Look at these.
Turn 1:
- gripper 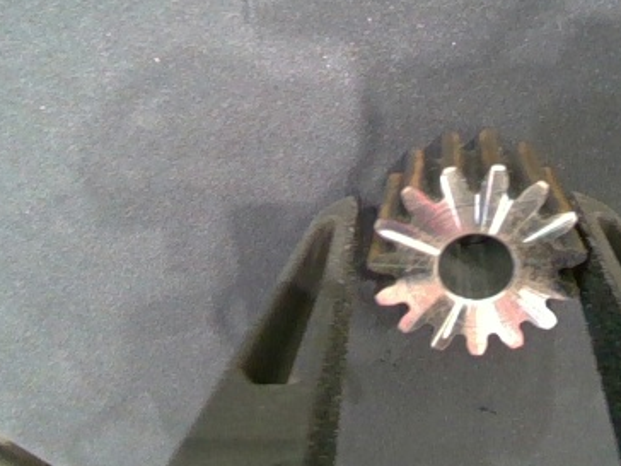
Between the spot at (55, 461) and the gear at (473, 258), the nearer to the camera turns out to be the gear at (473, 258).
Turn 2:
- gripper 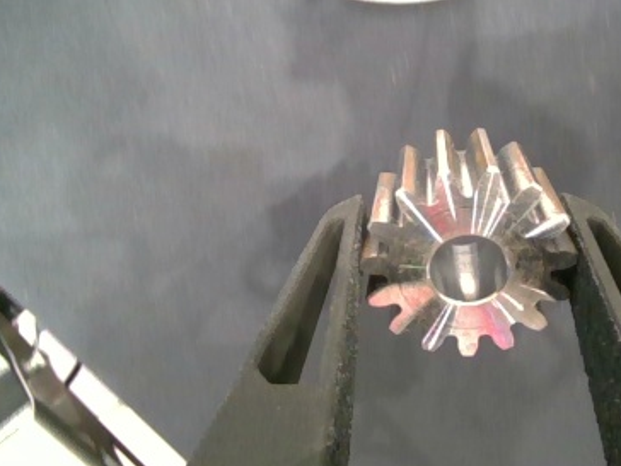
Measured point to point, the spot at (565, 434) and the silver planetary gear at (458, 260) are 15.7 centimeters apart.
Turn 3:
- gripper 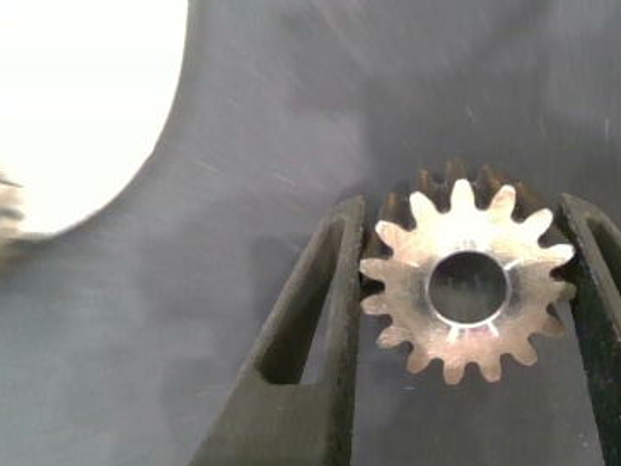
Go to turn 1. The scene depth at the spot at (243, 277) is 14.4 centimeters.
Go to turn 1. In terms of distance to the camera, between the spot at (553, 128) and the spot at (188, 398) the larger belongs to the spot at (188, 398).
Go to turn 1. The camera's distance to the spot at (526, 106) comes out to 11.0 centimeters.
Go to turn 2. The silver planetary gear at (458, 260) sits 10.7 centimeters from the camera.
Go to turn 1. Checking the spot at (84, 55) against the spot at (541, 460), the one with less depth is the spot at (84, 55).
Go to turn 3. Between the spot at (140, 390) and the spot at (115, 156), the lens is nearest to the spot at (115, 156).
